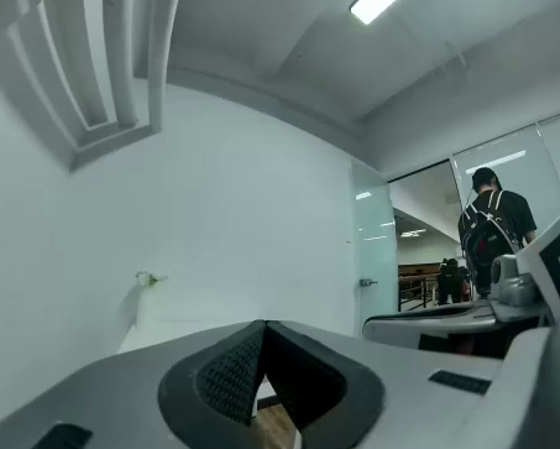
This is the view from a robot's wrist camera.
How far away from the viewer does the spot at pixel 302,215 sit?
5.3 ft or so.
From where the camera stands, is the spot at pixel 407,85 or the spot at pixel 271,149 closer?
The nearer one is the spot at pixel 271,149.
how far the spot at pixel 271,149 from the spot at pixel 272,192
About 1.4 ft, straight-line.
How far is the spot at pixel 302,215 away from the spot at pixel 322,335?
It comes to 5.1 ft.
